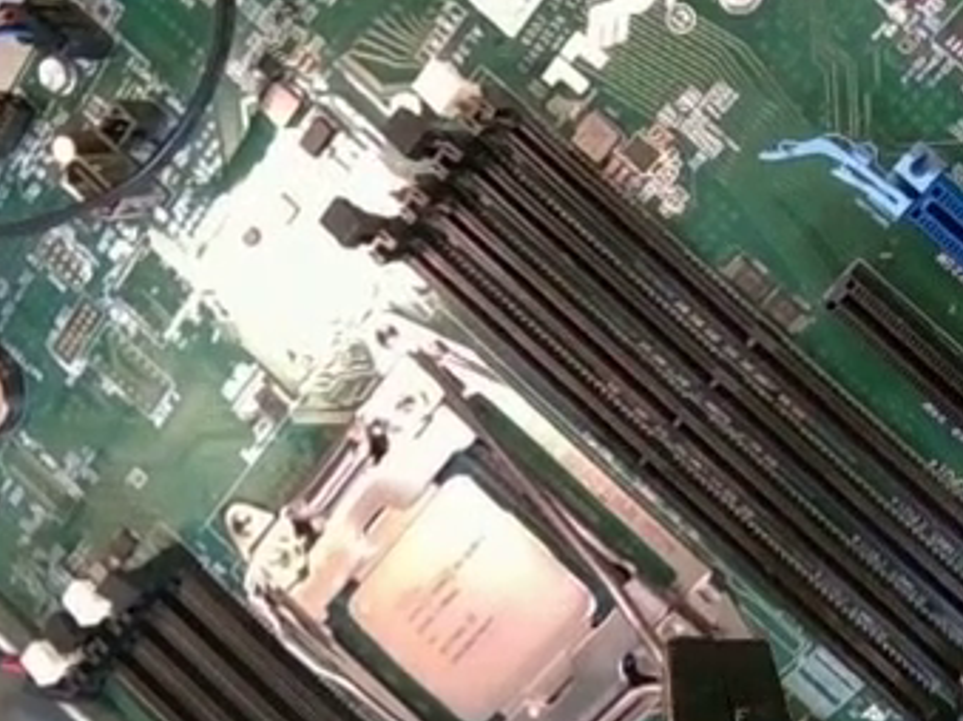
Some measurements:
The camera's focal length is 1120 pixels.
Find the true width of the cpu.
~4.0 centimeters
